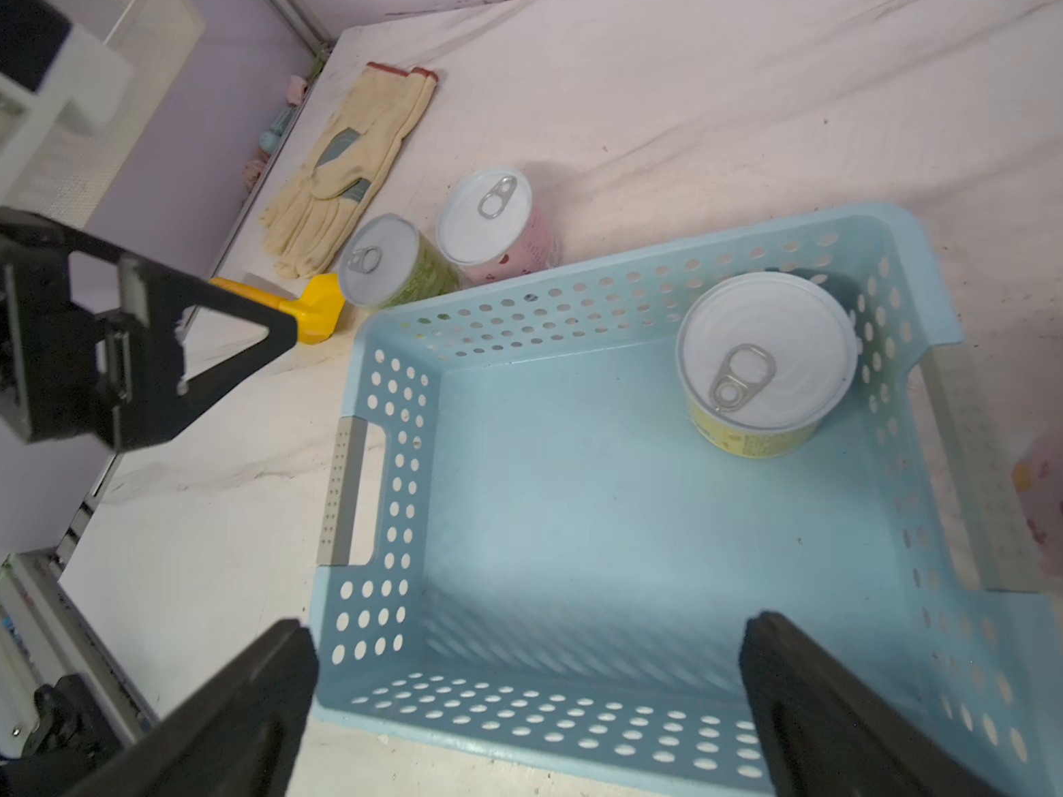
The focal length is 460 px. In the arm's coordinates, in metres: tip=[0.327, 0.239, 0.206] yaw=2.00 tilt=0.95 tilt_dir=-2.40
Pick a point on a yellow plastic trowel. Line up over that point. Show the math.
Yellow plastic trowel: pixel (319, 304)
Spot straight below the gripper: (660, 616)
Offset right in the picture ≈ -0.293 m
Offset up in the picture ≈ 0.251 m
Picture right, in the arm's axes = (cos(yaw), sin(yaw)) = (cos(2.00), sin(2.00)) = (-0.416, 0.909)
Picture up, in the arm's axes = (-sin(yaw), cos(yaw)) = (-0.909, -0.416)
Move = offset right * picture right + offset up * picture up = -0.293 * (-0.416, 0.909) + 0.251 * (-0.909, -0.416) = (-0.106, -0.371) m
Goal = tip + move = (0.327, 0.239) + (-0.106, -0.371) = (0.221, -0.132) m
Length of the move = sqrt((-0.106)^2 + (-0.371)^2) = 0.386 m
Lined up already (within 0.02 m)? 0.386 >= 0.02, so no
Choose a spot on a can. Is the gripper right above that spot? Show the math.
Can: pixel (764, 341)
Spot straight below the gripper: (660, 616)
Offset right in the picture ≈ 0.071 m
Offset up in the picture ≈ 0.112 m
Picture right, in the arm's axes = (cos(yaw), sin(yaw)) = (cos(2.00), sin(2.00)) = (-0.416, 0.909)
Picture up, in the arm's axes = (-sin(yaw), cos(yaw)) = (-0.909, -0.416)
Move = offset right * picture right + offset up * picture up = 0.071 * (-0.416, 0.909) + 0.112 * (-0.909, -0.416) = (-0.131, 0.018) m
Goal = tip + move = (0.327, 0.239) + (-0.131, 0.018) = (0.196, 0.257) m
Length of the move = sqrt((-0.131)^2 + 0.018^2) = 0.132 m
Lined up (within 0.02 m)? 0.132 >= 0.02, so no
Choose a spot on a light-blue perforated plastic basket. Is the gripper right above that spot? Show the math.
Light-blue perforated plastic basket: pixel (533, 631)
Spot straight below the gripper: (660, 616)
Offset right in the picture ≈ -0.076 m
Offset up in the picture ≈ -0.009 m
Picture right, in the arm's axes = (cos(yaw), sin(yaw)) = (cos(2.00), sin(2.00)) = (-0.416, 0.909)
Picture up, in the arm's axes = (-sin(yaw), cos(yaw)) = (-0.909, -0.416)
Move = offset right * picture right + offset up * picture up = -0.076 * (-0.416, 0.909) + (-0.009) * (-0.909, -0.416) = (0.040, -0.065) m
Goal = tip + move = (0.327, 0.239) + (0.040, -0.065) = (0.367, 0.174) m
Length of the move = sqrt(0.040^2 + (-0.065)^2) = 0.076 m
Lined up (within 0.02 m)? 0.076 >= 0.02, so no
